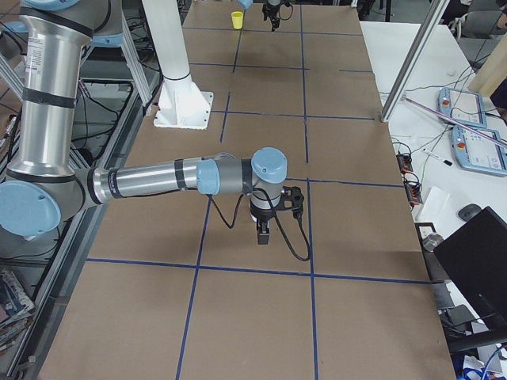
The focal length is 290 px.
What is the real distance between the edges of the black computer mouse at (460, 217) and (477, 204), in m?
0.105
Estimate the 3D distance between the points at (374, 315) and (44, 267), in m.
1.848
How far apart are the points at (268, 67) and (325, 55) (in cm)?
37.4
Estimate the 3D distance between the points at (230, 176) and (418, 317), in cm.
79.0
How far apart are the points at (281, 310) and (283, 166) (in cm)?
55.6
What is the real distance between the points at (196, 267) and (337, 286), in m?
0.490
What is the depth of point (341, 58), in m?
1.772
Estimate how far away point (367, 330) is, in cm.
90.9
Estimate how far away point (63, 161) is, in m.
0.599
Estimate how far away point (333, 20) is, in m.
2.049
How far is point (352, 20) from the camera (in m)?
2.046
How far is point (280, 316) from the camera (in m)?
0.933
